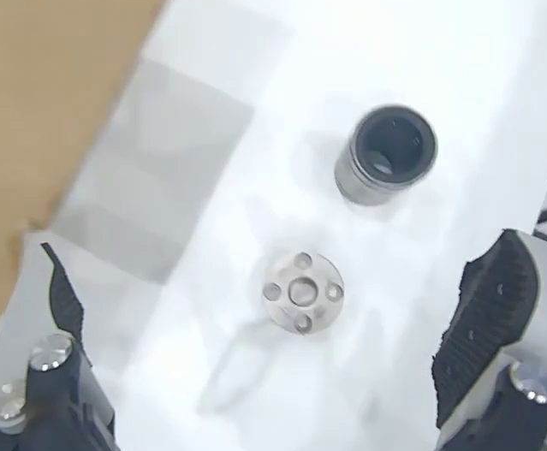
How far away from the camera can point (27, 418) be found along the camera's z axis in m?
0.076

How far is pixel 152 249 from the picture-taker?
1.006ft

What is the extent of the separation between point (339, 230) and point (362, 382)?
11.1cm

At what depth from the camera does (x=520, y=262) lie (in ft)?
0.275

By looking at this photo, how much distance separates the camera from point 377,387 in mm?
292

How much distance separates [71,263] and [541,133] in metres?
0.375

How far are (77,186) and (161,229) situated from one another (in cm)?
7.5

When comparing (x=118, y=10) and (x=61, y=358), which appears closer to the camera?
(x=61, y=358)

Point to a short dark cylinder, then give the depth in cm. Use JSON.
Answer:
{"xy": [385, 156], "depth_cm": 26.3}

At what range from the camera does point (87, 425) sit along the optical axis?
0.076 metres

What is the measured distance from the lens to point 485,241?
0.300 m

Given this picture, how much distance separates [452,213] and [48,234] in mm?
308

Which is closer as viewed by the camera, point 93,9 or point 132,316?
point 93,9

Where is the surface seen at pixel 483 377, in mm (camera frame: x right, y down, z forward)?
(40, 29, 76)

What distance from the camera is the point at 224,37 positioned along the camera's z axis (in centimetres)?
32.1

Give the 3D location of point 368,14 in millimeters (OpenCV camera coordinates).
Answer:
(74, -168, 320)

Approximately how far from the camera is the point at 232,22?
32.3cm

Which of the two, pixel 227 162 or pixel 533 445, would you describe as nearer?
pixel 533 445

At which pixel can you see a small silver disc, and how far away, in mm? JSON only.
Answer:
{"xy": [305, 293], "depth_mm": 281}
